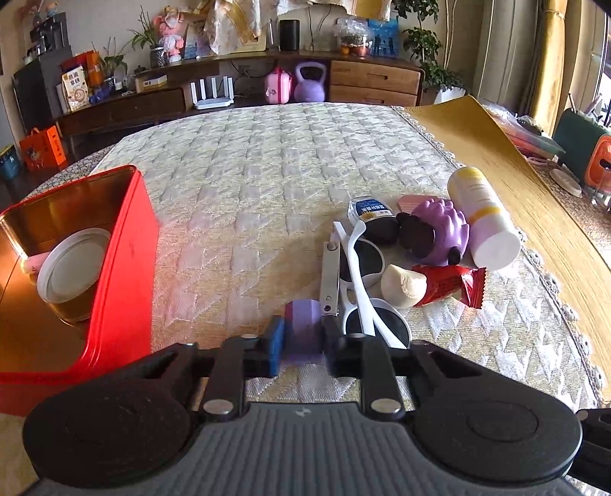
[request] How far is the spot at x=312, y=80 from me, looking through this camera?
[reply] Roughly 1.355 m.
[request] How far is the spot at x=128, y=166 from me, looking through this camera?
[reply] Roughly 0.192 m.
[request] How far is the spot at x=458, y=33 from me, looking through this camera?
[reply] Roughly 1.095 m.
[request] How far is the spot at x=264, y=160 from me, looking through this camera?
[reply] Roughly 0.318 m.
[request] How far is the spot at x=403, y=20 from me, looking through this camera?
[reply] Roughly 1.190 m.
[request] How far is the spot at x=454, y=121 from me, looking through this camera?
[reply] Roughly 0.451 m.
